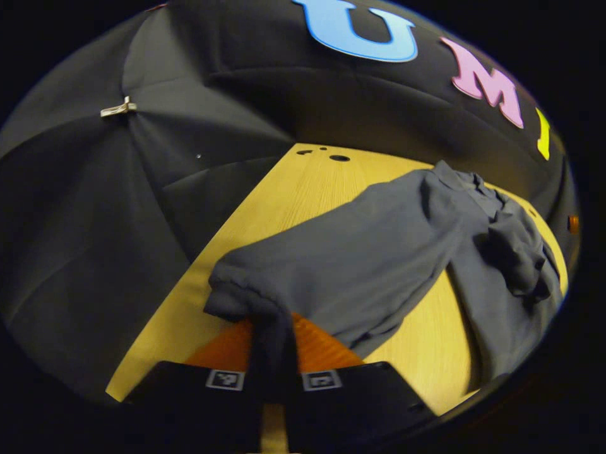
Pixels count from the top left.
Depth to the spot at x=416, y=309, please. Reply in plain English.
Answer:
Its depth is about 156 millimeters.
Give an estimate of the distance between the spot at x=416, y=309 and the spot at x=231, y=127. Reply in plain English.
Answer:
Roughly 605 millimeters.
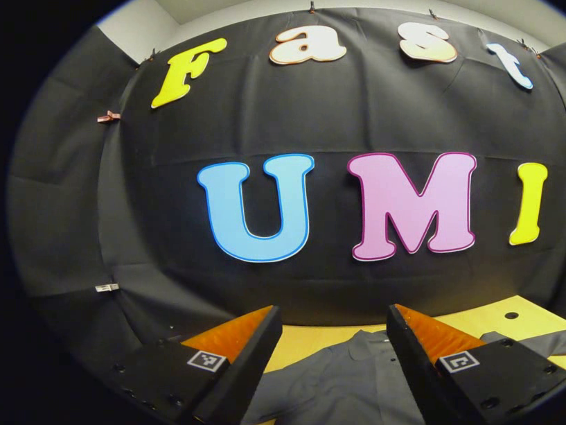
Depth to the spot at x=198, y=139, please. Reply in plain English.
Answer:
Its depth is about 611 millimeters.
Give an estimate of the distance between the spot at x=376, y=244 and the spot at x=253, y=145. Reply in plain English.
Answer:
Roughly 444 millimeters.
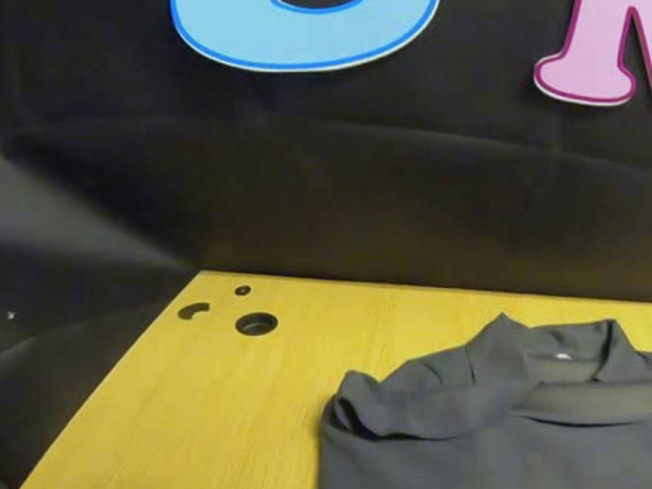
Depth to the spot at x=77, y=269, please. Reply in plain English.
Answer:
Its depth is about 643 millimeters.
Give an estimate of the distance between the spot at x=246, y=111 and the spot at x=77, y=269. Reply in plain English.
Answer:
Roughly 367 millimeters.
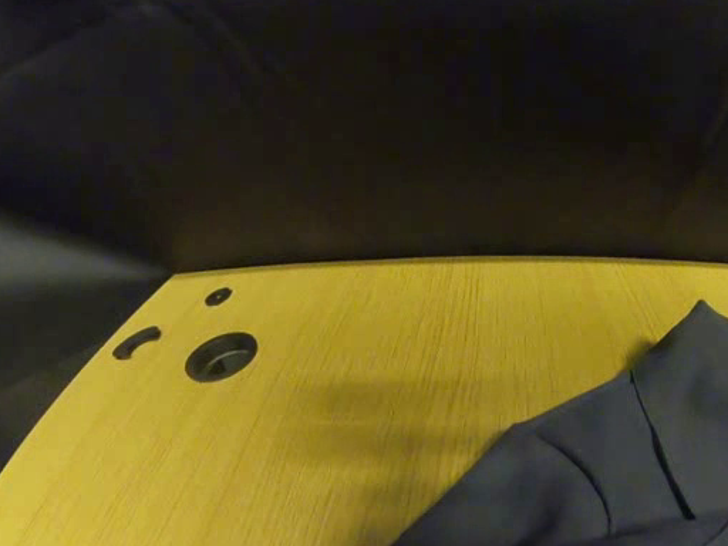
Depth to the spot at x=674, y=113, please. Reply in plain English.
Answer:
Its depth is about 206 millimeters.
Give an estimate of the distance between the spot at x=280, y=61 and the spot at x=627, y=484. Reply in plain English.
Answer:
Roughly 294 millimeters.
